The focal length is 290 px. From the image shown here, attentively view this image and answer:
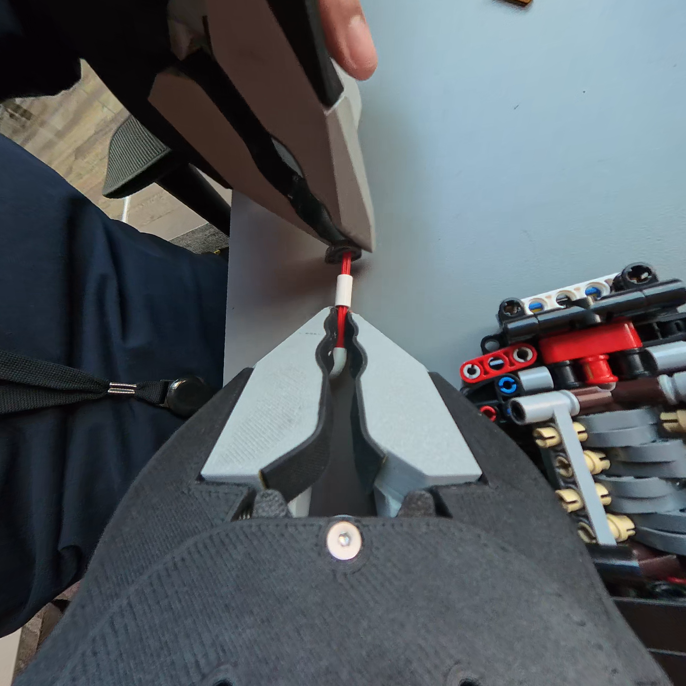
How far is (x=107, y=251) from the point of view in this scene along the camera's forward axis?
0.221 meters

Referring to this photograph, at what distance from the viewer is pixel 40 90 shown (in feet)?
0.803

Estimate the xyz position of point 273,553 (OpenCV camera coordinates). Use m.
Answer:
(-0.012, 0.035, 0.048)

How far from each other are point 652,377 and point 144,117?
0.640 feet

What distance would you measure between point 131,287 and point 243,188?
0.155 meters

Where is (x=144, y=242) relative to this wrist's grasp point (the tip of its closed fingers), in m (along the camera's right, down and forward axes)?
(-0.178, -0.076, 0.106)

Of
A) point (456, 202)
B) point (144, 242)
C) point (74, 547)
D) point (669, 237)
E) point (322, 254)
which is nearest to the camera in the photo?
point (669, 237)

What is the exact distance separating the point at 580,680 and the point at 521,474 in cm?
3.3

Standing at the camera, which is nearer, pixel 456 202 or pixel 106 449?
pixel 456 202

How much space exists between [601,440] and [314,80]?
0.132 m

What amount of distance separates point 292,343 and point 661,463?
109 millimetres

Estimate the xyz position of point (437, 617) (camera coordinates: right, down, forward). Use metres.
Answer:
(0.014, 0.040, 0.041)

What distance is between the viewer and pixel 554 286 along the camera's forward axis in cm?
11.5

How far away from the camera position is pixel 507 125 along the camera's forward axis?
13.2 centimetres

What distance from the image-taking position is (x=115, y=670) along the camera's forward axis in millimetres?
37

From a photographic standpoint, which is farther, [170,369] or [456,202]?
[170,369]

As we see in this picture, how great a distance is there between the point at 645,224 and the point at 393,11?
188 millimetres

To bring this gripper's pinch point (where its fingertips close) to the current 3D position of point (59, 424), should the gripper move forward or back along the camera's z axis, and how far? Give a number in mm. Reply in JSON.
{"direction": "forward", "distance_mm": 35}

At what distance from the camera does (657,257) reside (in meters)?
0.102

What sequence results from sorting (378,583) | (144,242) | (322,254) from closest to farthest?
(378,583) → (322,254) → (144,242)

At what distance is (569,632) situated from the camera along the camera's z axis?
4.0cm

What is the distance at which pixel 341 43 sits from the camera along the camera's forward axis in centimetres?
10.2

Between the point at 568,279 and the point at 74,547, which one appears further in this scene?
the point at 74,547

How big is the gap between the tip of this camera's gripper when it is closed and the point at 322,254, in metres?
0.044

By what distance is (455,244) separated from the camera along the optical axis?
0.135m

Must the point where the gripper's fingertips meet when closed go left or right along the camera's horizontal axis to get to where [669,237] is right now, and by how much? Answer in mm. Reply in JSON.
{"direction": "right", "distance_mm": 115}

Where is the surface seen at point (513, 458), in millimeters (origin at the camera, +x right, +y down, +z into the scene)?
(40, 27, 68)
